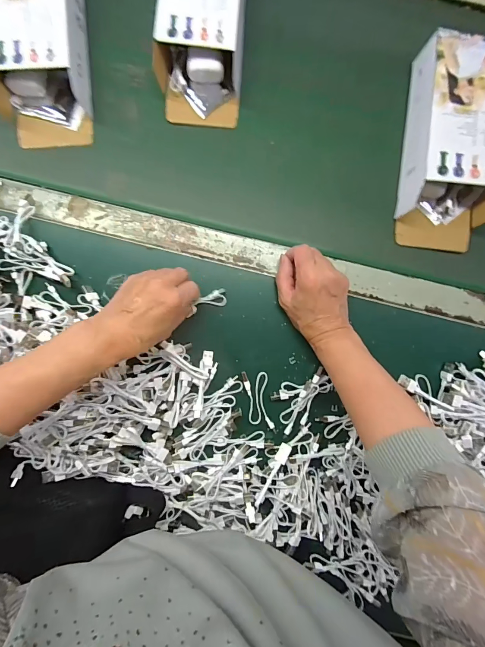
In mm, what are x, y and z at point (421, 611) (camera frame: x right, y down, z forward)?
(113, 182, 208)

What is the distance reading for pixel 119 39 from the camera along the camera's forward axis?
48.6 cm

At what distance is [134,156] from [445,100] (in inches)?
15.87

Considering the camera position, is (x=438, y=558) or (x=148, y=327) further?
(x=148, y=327)

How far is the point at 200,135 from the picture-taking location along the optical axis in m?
0.486

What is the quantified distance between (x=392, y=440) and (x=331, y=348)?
11.2 cm

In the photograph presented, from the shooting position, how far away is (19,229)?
40.2cm

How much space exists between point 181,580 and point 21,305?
34.8 centimetres

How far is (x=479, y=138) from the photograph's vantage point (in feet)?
1.312

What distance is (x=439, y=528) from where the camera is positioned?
0.230 m

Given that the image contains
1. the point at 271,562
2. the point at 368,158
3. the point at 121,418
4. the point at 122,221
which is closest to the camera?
the point at 271,562

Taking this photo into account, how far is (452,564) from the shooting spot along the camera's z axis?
0.213 meters

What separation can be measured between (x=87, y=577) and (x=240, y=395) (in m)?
0.224

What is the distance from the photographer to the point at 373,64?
0.461m

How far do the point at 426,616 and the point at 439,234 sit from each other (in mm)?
410

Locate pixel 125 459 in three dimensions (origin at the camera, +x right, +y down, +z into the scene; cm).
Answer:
(-14.2, 16.6, 40.2)

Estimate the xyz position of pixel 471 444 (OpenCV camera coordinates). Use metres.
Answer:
(0.256, 0.135, 0.368)

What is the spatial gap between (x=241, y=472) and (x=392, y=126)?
490 mm

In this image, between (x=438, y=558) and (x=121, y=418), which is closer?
(x=438, y=558)

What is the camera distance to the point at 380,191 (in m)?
0.489

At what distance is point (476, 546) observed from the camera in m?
0.213

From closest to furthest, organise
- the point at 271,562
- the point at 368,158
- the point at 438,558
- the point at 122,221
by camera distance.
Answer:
the point at 438,558 < the point at 271,562 < the point at 122,221 < the point at 368,158

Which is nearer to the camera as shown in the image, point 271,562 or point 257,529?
point 271,562
